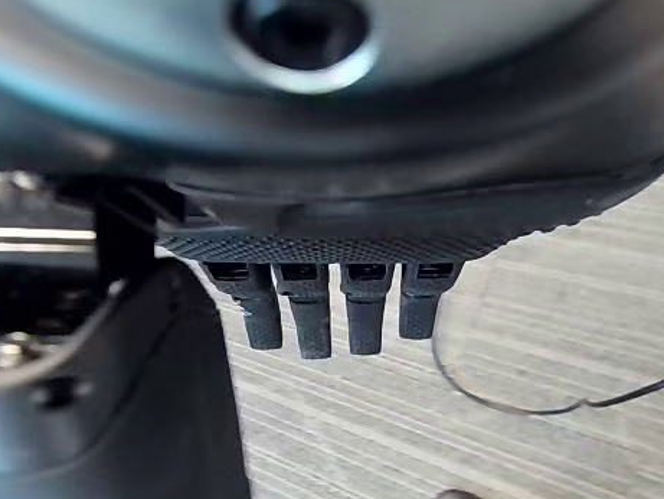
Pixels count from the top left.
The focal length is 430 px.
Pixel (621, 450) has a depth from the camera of 0.522 m.
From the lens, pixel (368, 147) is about 0.056 m away.
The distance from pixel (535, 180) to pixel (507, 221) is 0.009 m.
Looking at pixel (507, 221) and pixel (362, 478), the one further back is pixel (362, 478).
